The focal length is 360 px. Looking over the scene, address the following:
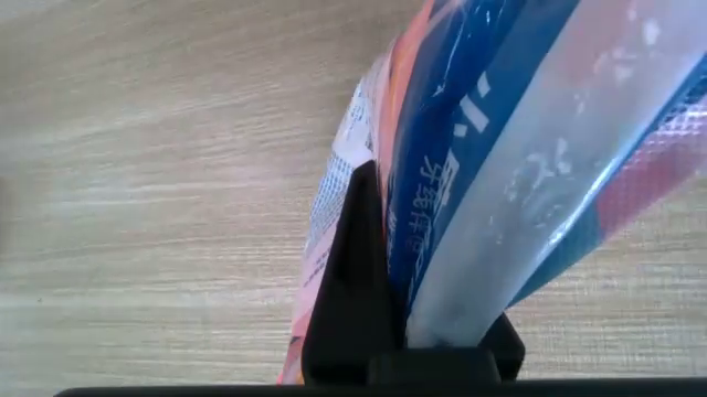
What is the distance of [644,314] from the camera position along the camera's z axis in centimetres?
18.3

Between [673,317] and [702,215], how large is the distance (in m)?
0.052

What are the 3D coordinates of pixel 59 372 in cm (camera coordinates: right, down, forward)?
(-25.8, 15.6, 31.5)

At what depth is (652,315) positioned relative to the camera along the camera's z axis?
182mm

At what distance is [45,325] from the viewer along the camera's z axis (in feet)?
1.056

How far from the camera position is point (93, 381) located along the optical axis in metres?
0.297

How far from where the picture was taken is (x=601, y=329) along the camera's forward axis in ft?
0.616

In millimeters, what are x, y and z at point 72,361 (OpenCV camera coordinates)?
(-245, 145, 313)

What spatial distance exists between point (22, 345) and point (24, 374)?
0.025 meters

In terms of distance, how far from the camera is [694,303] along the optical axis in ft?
0.581

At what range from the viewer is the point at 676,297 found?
179mm

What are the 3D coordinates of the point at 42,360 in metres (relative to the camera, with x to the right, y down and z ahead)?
(-0.277, 0.148, 0.320)

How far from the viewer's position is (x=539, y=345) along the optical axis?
7.69 inches

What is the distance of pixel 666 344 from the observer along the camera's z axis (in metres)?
0.180
